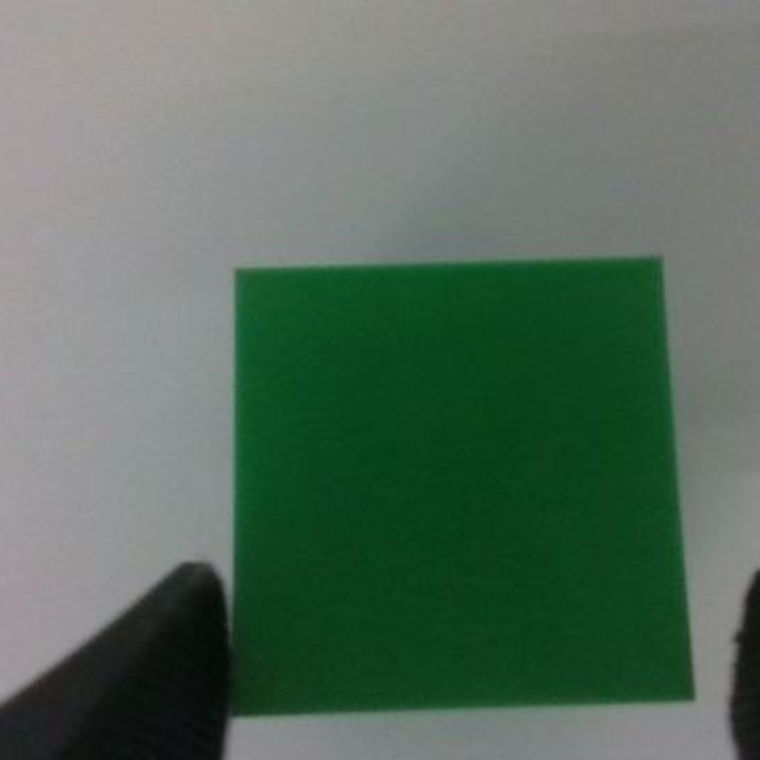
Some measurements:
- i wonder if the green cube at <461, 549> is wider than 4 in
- No
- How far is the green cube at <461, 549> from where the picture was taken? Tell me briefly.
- Seen from the camera, the green cube at <461, 549> lies at a depth of 10.7 cm.
